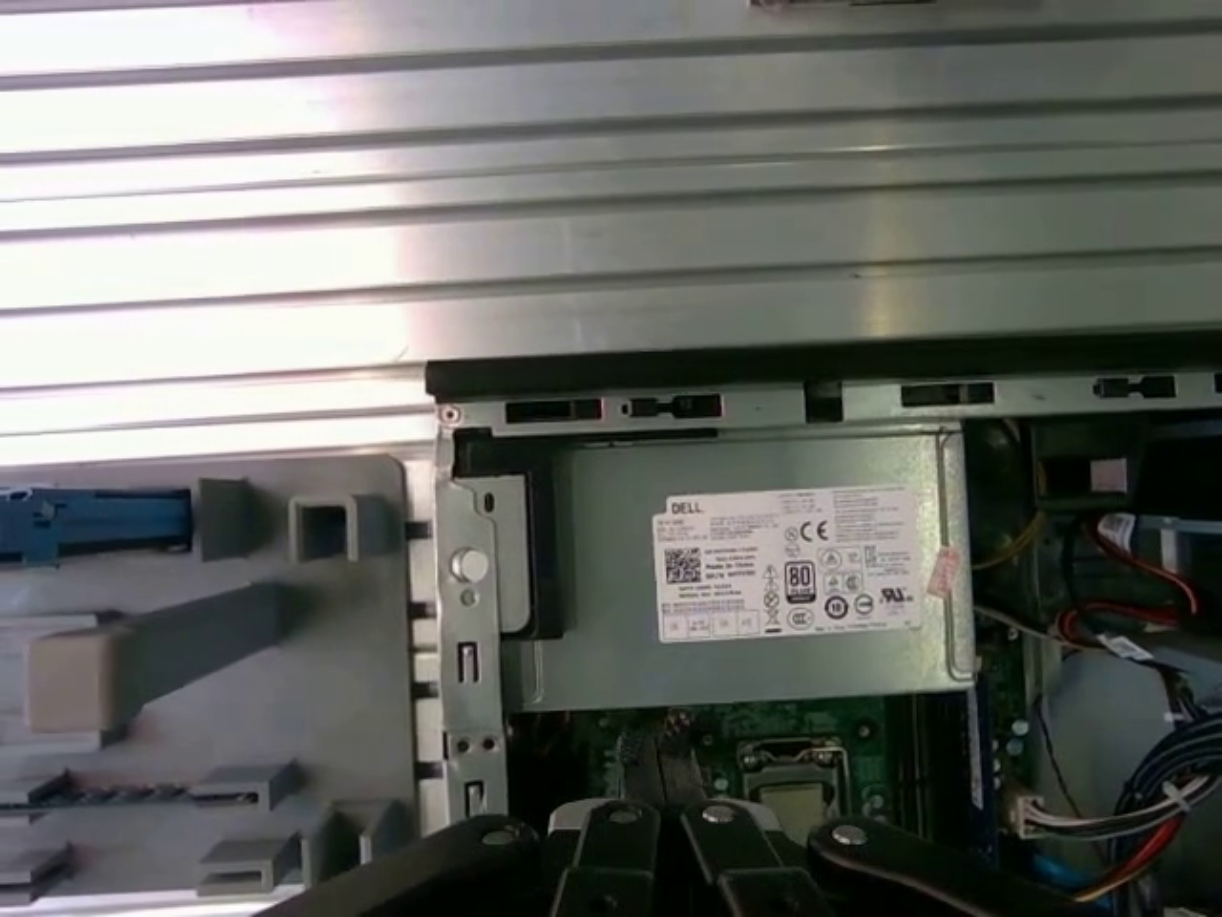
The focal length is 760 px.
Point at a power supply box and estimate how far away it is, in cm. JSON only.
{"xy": [764, 566], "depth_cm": 22.0}
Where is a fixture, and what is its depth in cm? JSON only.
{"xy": [241, 782], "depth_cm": 34.2}
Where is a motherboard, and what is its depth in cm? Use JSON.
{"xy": [869, 747], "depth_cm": 35.7}
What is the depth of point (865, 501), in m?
0.22
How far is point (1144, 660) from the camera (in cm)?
29.3
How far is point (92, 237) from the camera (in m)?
0.38
